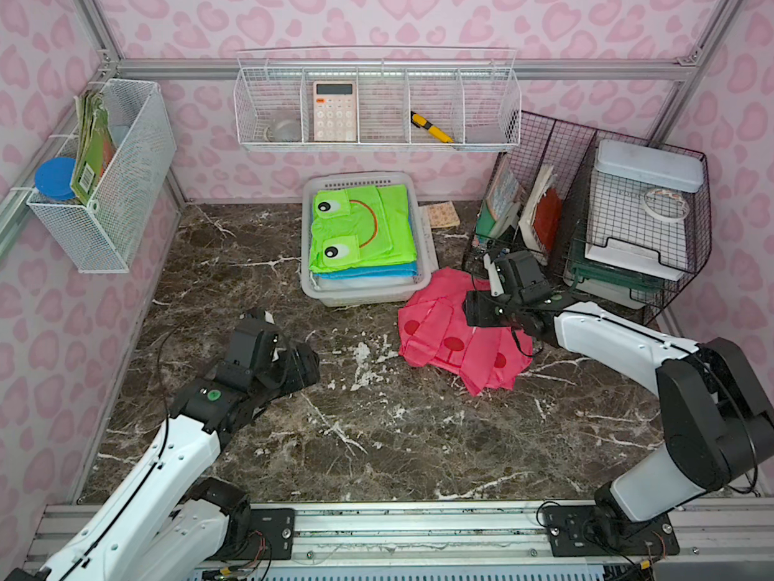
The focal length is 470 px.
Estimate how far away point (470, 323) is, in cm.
85.9
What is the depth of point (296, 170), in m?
1.21
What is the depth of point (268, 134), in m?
0.99
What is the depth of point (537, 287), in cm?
73.1
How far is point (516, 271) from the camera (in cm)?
73.2
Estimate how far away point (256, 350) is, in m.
0.62
